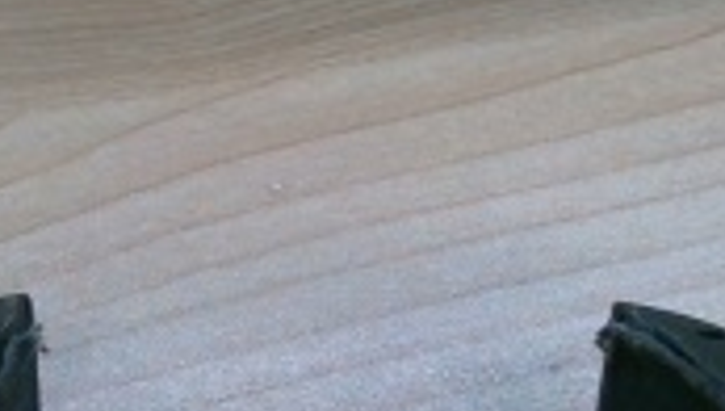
How far is it from the spot at pixel (232,224) over to the spot at pixel (718,350)? I need it in m.
=> 0.06
What's the distance from my viewpoint to the spot at pixel (496,48)? I need it in m.
=> 0.15
Tell me how far into the scene the spot at pixel (199,354) sits, measured from the camera. I need it in m.
=> 0.11
From the camera's viewpoint, is the spot at pixel (718,350) closer in than the spot at pixel (400,207)? Reply YES or NO.
=> YES
What's the depth to the spot at pixel (111,232)? I need it in m.
=> 0.12
Give me the depth of the spot at pixel (232,224). I need it in m.
=> 0.12
distance from camera to the spot at pixel (161,274)? I need it in m.
=> 0.12
